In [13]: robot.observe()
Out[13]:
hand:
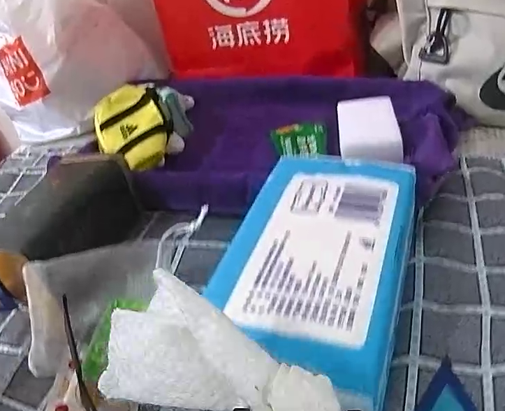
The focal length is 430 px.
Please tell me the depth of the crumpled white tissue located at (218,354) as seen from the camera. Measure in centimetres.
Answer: 12.1
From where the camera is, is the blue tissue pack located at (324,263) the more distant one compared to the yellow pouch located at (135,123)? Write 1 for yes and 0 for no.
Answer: 0
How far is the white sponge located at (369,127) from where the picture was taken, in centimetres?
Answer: 34.8
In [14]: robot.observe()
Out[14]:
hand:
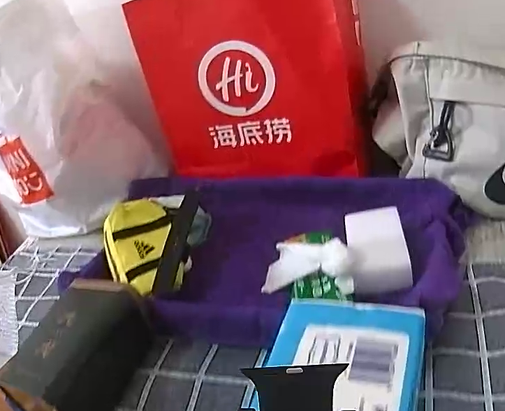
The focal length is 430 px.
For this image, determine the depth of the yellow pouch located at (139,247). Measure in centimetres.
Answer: 40.9
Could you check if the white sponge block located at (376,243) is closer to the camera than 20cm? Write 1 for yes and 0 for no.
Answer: 0
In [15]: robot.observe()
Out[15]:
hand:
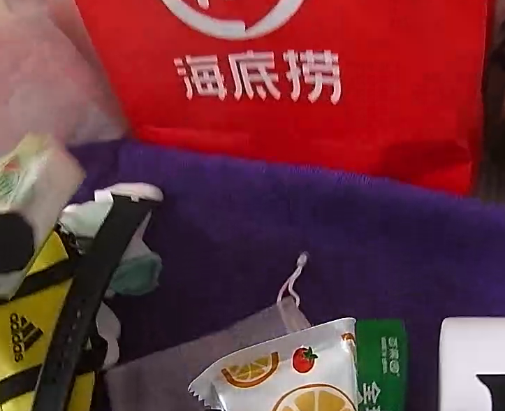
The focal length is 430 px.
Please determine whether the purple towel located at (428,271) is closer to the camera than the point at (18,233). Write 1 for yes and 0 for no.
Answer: 0
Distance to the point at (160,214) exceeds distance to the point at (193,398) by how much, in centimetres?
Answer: 9.7
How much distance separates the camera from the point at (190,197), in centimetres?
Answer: 27.5
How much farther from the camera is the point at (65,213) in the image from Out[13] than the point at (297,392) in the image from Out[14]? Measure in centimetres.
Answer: 18.2
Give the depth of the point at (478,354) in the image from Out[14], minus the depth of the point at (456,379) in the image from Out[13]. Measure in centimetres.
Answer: 7.5
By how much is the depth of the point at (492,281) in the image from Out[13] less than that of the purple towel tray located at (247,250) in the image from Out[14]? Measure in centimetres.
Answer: 19.5
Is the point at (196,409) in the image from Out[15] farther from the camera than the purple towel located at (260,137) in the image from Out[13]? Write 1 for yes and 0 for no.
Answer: 0
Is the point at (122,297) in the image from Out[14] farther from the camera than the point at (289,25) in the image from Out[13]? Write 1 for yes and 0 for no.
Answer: 0
